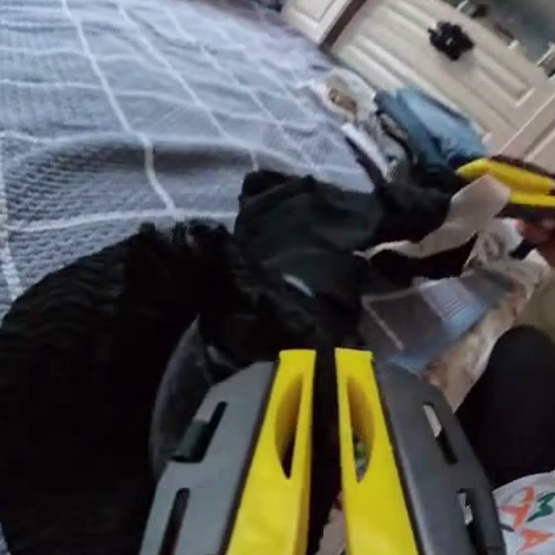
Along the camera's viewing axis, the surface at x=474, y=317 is 66.0 centimeters out.
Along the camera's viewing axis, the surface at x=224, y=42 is 111.4 centimeters out.
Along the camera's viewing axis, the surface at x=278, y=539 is 5.9 centimeters out.
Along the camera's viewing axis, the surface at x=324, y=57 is 166.6 centimeters out.
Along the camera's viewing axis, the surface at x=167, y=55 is 80.0 centimeters out.
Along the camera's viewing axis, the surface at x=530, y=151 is 117.6 centimeters out.
